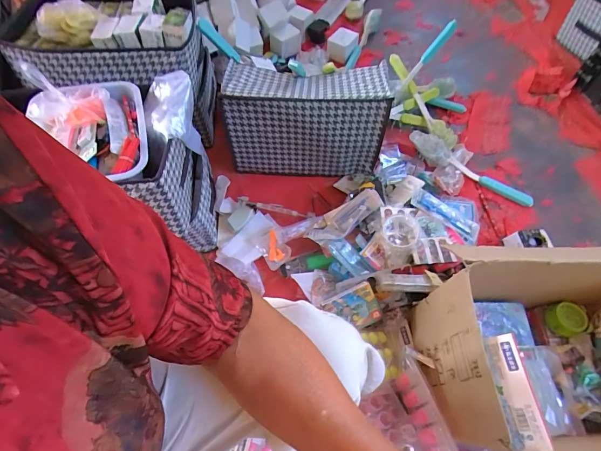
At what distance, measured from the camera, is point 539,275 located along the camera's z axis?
619 mm

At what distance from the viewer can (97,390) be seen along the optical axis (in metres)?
0.196

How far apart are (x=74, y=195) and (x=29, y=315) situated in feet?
0.183

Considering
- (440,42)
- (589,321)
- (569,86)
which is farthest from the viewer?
(569,86)

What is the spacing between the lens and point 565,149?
1081 millimetres

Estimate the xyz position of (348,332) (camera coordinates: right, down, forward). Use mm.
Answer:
(51, 111, 355)

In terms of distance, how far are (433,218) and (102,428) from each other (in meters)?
0.795

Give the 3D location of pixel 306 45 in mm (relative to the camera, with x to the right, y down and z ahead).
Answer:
(23, -675, 1270)

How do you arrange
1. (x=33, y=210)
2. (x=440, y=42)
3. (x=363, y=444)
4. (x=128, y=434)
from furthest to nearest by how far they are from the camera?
1. (x=440, y=42)
2. (x=363, y=444)
3. (x=128, y=434)
4. (x=33, y=210)

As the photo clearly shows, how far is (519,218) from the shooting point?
93.4cm

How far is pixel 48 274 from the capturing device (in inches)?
6.20

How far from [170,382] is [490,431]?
46.4cm

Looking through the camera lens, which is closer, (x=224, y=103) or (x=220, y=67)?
(x=224, y=103)

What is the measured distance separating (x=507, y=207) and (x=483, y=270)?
0.447 metres

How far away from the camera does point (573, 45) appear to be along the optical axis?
54.78 inches

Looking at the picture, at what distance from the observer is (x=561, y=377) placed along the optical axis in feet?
2.152

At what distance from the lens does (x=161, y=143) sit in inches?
25.83

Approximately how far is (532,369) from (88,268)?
2.439 feet

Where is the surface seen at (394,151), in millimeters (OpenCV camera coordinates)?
(291, -229, 1053)

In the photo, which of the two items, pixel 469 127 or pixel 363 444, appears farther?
pixel 469 127

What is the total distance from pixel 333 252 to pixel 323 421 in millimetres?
566

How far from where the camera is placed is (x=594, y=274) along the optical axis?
609mm
